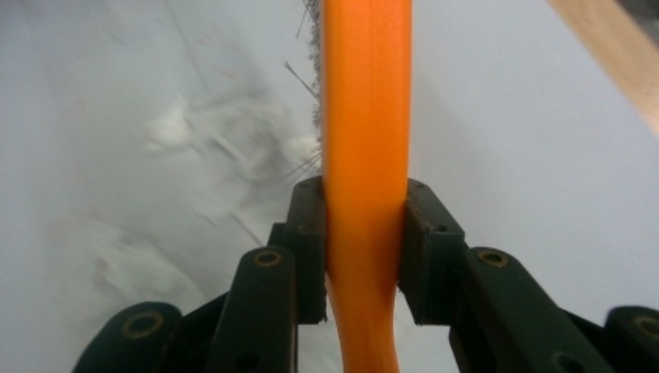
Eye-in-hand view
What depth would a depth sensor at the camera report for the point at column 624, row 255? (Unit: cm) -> About 23.2 centimeters
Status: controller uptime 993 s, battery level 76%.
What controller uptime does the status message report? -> The reported controller uptime is 993 s.
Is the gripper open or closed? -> Closed around an object.
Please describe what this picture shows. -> A dark gripper holds an orange brush with grey bristles upright above a pale surface on which there are blurred whitish smudges or debris.
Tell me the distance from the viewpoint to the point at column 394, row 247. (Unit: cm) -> About 9.1 centimeters
